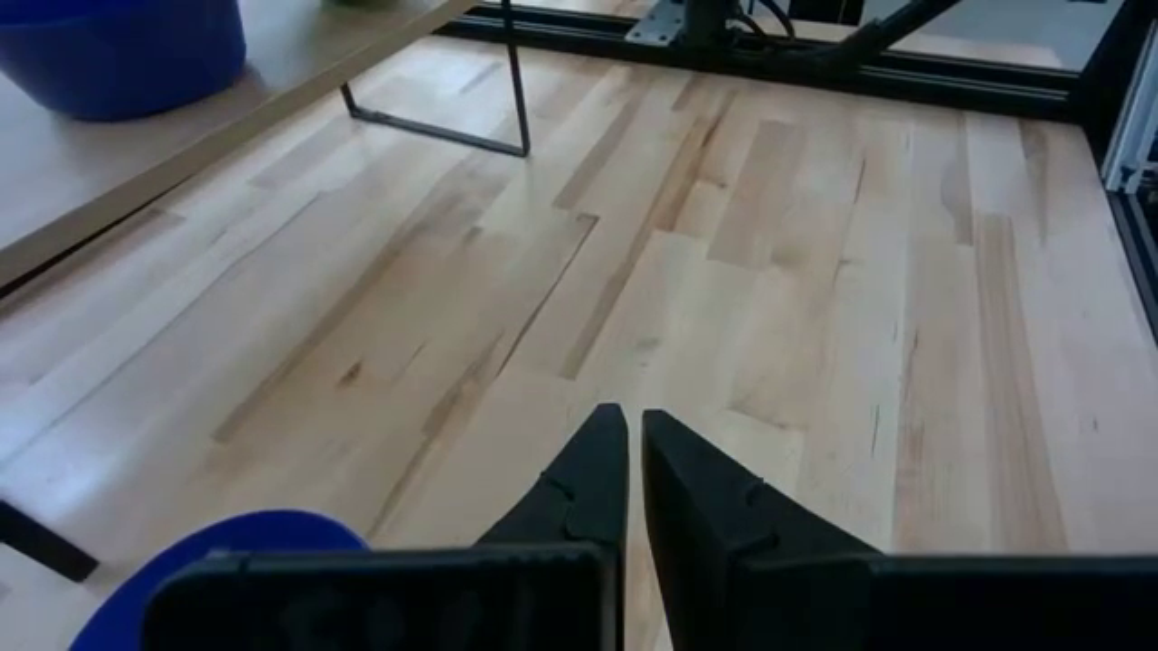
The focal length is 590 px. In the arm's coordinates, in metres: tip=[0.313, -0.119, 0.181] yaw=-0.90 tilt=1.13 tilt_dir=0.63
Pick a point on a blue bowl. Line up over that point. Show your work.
Blue bowl: at (114, 60)
Going straight down, the gripper lands: below the picture
Offset right in the picture: about -0.210 m
Offset up in the picture: about 0.194 m
Picture right, in the arm's axes = (cos(yaw), sin(yaw)) = (cos(-0.90), sin(-0.90)) = (0.622, -0.783)
Picture up, in the arm's axes = (-sin(yaw), cos(yaw)) = (0.783, 0.622)
Move = offset right * picture right + offset up * picture up = -0.210 * (0.622, -0.783) + 0.194 * (0.783, 0.622) = (0.021, 0.285) m
Goal = tip + move = (0.313, -0.119) + (0.021, 0.285) = (0.334, 0.166) m
Length of the move = sqrt(0.021^2 + 0.285^2) = 0.286 m
Lined up already (within 0.02 m)? 0.286 >= 0.02, so no
